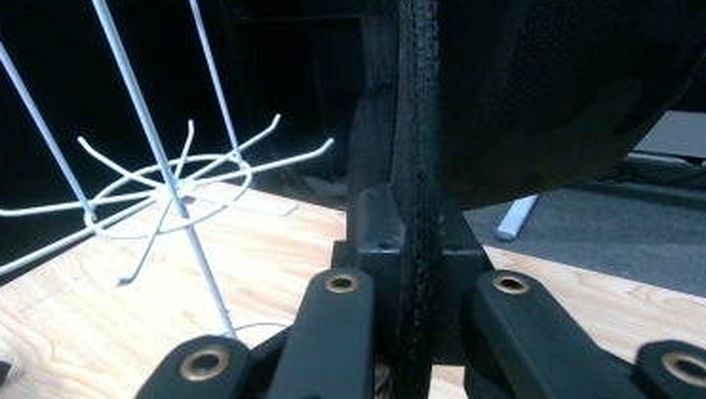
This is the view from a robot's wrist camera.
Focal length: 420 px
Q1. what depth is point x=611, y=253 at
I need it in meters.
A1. ~1.363 meters

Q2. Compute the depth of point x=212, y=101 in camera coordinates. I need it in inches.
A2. ~60.2 inches

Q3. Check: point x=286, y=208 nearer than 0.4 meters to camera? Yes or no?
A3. no

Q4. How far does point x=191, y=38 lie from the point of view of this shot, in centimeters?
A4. ~140.8 centimeters

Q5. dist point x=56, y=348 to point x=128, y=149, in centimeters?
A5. ~96.2 centimeters

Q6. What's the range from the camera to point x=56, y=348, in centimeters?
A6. ~43.4 centimeters

